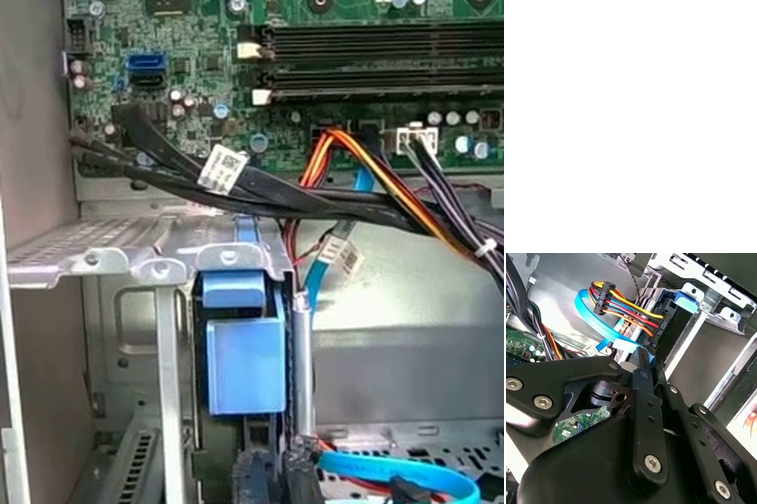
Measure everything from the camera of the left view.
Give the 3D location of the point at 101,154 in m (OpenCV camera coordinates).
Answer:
(-0.062, -0.040, 0.247)

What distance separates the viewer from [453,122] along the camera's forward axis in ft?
0.92

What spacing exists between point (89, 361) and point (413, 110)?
208 mm

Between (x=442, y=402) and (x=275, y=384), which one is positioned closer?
(x=275, y=384)

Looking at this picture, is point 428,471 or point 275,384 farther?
point 428,471

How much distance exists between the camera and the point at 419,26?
0.28 m

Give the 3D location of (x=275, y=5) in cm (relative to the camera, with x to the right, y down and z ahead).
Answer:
(1.1, -11.6, 27.9)

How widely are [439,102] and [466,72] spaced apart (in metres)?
0.02

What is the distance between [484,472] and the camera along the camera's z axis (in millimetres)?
305

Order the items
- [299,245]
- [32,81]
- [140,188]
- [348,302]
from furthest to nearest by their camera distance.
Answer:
[348,302] → [140,188] → [299,245] → [32,81]

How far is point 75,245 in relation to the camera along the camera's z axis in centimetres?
20.9

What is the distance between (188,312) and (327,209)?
0.294ft

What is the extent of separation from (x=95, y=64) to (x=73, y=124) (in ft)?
0.10

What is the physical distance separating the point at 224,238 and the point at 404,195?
82 mm

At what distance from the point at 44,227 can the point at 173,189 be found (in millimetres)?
59

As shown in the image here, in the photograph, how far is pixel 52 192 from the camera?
0.26 metres

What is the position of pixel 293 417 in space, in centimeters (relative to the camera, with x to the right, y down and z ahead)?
(1.2, 4.8, 17.7)

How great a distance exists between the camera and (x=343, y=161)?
0.29 metres

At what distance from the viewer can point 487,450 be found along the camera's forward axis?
32.5cm

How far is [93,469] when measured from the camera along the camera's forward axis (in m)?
0.29

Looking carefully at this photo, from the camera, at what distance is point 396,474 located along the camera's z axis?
0.667 feet

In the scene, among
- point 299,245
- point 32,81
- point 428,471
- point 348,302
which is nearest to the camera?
point 428,471

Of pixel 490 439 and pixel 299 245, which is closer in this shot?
pixel 299 245
